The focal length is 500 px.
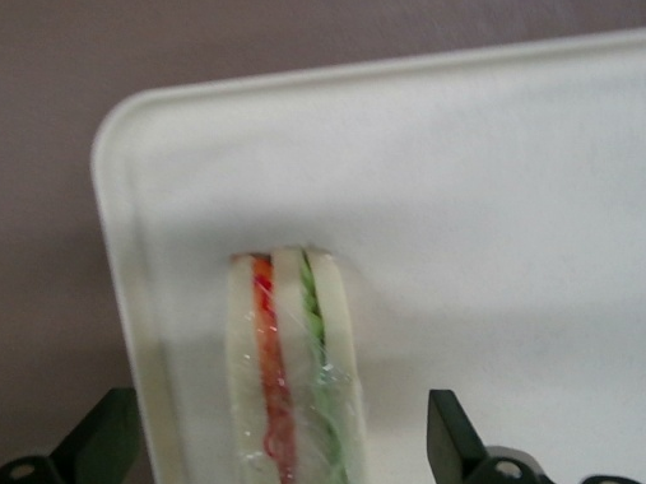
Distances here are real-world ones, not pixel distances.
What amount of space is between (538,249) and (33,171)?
0.758 ft

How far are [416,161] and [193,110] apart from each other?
0.324ft

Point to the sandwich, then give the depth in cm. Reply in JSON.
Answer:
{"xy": [294, 398], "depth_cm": 18.7}

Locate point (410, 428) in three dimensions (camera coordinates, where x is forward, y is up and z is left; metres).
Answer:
(0.237, -0.090, -0.042)

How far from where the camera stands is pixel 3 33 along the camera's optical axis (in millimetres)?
216

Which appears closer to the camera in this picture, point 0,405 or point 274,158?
point 274,158

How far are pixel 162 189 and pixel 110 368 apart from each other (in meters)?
0.097

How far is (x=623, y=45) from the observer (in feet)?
0.635

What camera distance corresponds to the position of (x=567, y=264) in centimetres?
21.4

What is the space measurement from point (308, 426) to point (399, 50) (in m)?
0.154

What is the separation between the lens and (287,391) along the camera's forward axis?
0.615 feet

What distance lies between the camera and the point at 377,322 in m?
0.227

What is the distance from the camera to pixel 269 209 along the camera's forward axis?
0.220 m

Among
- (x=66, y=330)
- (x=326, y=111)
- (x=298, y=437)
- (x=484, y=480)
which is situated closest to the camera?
(x=484, y=480)

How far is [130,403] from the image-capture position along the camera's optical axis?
0.472 ft

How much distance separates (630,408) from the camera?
22.6 centimetres

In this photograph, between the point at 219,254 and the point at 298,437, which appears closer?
the point at 298,437

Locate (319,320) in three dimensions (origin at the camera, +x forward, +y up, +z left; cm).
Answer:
(19.9, -3.1, 0.2)
